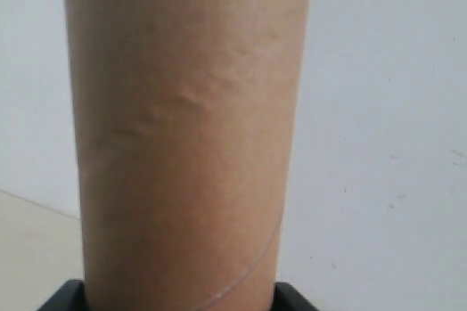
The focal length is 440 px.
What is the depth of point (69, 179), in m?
0.546
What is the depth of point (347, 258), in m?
0.368
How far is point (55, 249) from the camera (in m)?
0.488
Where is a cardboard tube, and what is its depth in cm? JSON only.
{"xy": [184, 85], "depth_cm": 7.9}
